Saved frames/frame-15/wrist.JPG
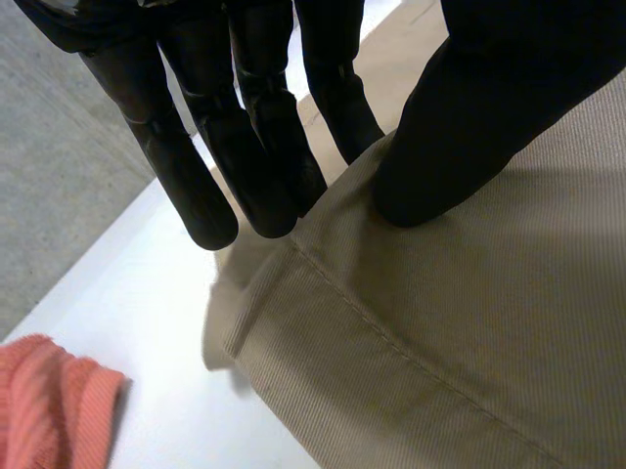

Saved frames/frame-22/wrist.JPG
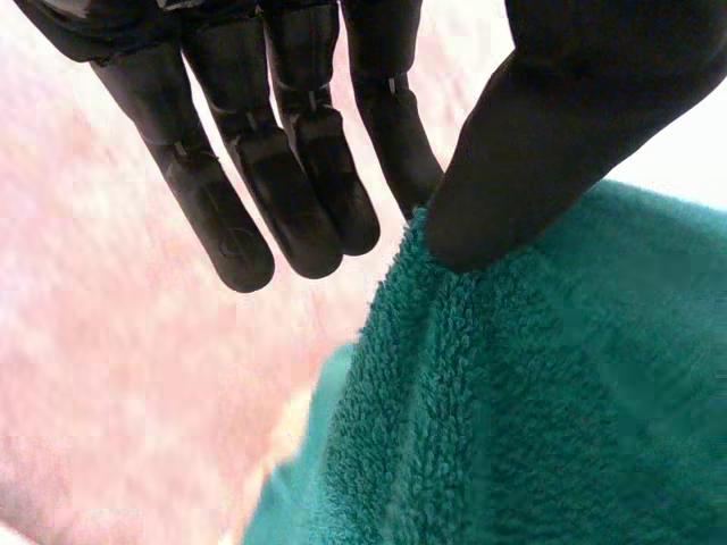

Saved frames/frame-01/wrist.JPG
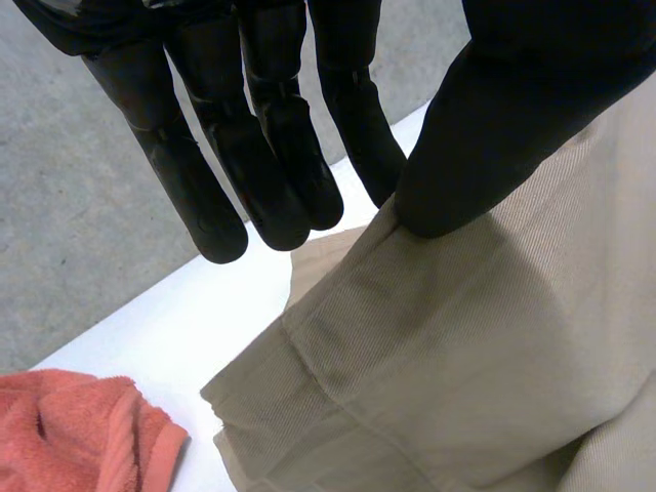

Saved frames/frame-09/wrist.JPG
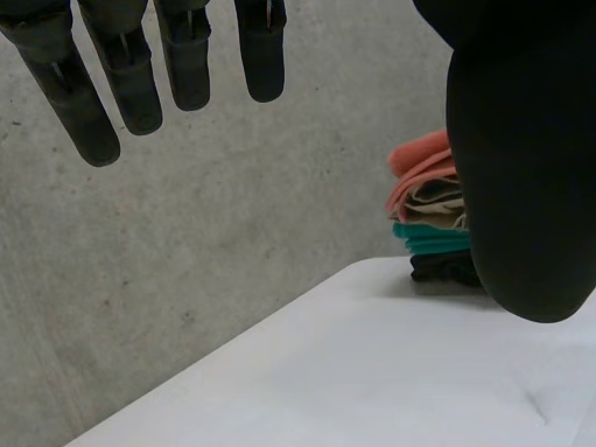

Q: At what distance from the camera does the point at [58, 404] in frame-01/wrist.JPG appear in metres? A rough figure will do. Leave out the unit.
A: 0.29
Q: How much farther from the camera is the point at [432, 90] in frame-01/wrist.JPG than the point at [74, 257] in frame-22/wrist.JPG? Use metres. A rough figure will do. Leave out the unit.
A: 0.40
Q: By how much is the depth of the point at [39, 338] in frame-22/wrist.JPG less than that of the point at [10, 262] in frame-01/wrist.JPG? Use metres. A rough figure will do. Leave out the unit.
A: 0.08
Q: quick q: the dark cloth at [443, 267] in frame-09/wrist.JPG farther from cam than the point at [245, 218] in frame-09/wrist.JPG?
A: no
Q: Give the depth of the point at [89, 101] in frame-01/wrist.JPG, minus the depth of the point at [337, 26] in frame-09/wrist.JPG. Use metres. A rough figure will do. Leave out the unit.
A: -0.54
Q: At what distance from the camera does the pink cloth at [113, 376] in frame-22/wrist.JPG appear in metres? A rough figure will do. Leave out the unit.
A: 0.47
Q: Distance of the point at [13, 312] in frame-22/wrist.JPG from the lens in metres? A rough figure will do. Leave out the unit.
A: 0.44
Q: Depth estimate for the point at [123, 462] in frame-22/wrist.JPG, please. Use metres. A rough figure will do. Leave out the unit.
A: 0.47
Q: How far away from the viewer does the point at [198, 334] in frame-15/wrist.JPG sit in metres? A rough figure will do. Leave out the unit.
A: 0.21
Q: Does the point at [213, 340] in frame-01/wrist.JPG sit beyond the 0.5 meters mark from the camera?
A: no
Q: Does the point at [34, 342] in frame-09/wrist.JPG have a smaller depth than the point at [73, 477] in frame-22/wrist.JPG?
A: no
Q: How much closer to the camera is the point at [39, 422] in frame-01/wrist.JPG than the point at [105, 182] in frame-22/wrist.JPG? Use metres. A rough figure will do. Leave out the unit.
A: 0.18
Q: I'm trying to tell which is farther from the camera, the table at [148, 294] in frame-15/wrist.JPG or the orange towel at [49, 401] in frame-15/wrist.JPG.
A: table
